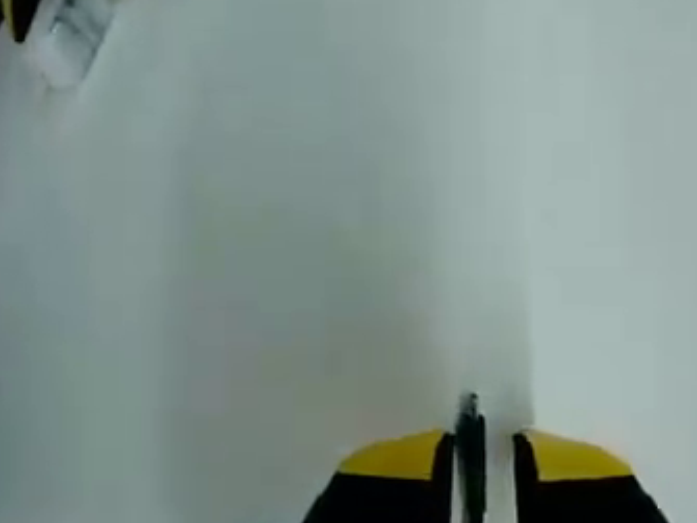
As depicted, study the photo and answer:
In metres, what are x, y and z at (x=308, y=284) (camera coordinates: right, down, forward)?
(-0.013, 0.007, 0.142)

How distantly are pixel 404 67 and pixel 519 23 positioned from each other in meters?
0.050

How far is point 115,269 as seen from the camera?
0.529 ft

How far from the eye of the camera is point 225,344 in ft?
0.475

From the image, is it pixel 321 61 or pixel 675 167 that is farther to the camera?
pixel 321 61

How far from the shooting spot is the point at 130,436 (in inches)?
5.82

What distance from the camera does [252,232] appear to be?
150mm

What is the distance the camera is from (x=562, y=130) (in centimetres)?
13.3

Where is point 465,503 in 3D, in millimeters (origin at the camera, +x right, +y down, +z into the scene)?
(31, 75, 117)

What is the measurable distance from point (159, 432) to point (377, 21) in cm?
17.6

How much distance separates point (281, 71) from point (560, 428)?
16.1 centimetres

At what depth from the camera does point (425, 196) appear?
0.139 m

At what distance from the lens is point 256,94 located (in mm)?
161

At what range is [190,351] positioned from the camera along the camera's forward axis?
14.7 centimetres

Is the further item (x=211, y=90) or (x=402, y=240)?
(x=211, y=90)

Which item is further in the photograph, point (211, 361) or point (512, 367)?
point (211, 361)

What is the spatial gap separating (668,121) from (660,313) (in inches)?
2.92

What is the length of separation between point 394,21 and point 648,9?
0.370 ft

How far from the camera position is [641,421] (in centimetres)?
11.0

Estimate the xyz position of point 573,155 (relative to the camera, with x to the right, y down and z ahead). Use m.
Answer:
(0.074, -0.036, 0.131)

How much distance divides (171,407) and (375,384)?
77 millimetres
